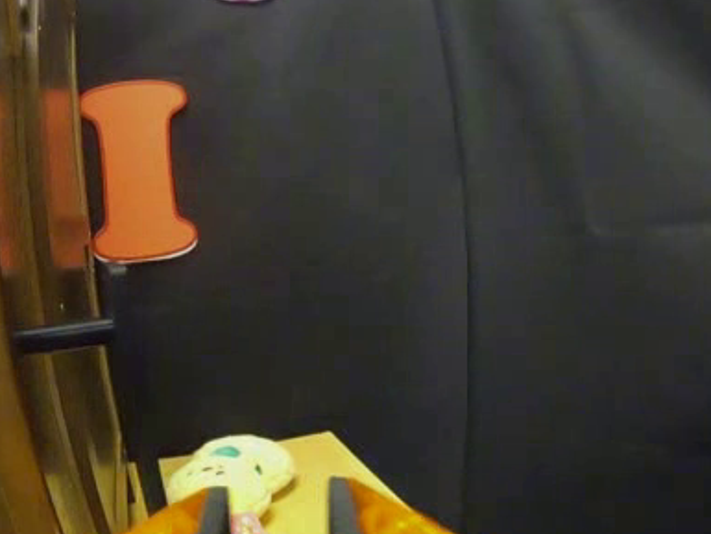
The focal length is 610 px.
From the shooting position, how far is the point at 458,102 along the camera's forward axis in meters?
1.08

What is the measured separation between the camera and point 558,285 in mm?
896

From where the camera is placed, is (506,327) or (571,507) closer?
(571,507)

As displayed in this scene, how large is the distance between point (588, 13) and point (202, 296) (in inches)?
32.11

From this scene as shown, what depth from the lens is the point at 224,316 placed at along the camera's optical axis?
985 millimetres

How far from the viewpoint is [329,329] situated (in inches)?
40.99

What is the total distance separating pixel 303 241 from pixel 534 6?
612mm

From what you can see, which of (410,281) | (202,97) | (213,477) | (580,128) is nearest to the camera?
(213,477)

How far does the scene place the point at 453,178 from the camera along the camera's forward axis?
109.1 cm

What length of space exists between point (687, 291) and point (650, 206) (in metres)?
0.14

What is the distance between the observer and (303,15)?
98.9cm

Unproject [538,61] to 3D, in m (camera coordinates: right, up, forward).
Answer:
(0.312, 0.373, 0.888)

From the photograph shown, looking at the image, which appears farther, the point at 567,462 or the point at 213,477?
the point at 567,462

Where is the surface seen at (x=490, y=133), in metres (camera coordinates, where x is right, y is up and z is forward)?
(0.246, 0.264, 1.012)

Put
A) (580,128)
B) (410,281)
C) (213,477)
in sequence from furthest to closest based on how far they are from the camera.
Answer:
1. (410,281)
2. (580,128)
3. (213,477)

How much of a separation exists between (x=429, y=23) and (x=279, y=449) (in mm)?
920

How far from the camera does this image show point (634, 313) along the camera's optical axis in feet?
2.52

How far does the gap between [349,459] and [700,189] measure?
0.68m

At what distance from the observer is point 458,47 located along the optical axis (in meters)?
1.05

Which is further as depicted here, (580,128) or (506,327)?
(506,327)

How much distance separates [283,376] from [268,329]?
10.0cm

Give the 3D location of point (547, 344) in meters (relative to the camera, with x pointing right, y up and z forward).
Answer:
(0.316, -0.144, 0.924)

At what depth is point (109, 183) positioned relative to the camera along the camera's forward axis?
0.89 m
